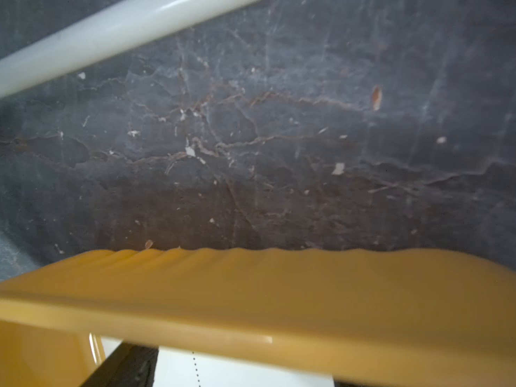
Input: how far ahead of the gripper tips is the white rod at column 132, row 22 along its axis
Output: 3.7 cm.
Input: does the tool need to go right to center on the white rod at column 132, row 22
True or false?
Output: False.
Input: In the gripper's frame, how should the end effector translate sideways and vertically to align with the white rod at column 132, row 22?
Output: Left 3.9 cm, up 10.4 cm.
